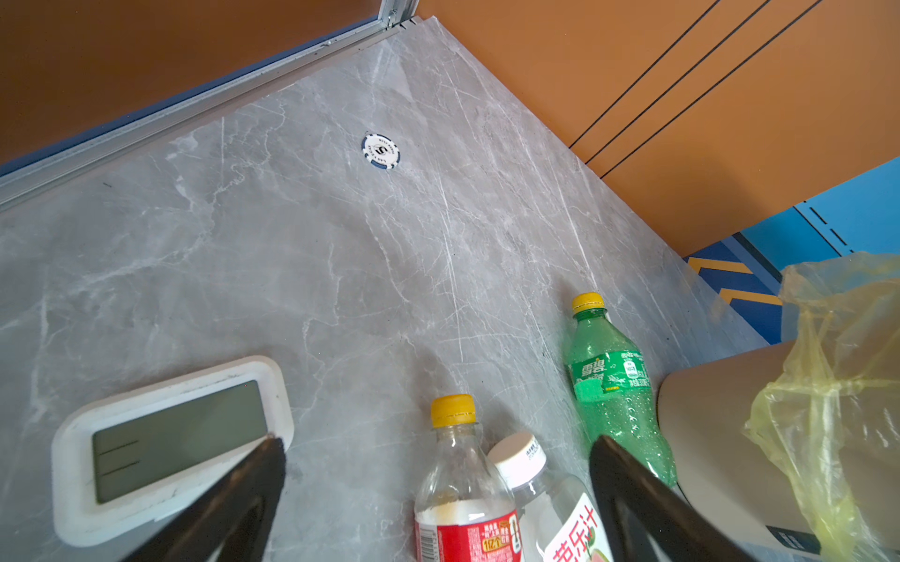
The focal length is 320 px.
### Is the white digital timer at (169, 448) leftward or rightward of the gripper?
left

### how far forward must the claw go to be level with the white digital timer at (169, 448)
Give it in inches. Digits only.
1.5

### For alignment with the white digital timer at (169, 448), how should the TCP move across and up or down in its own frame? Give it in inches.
left by 4.9, down by 1.8

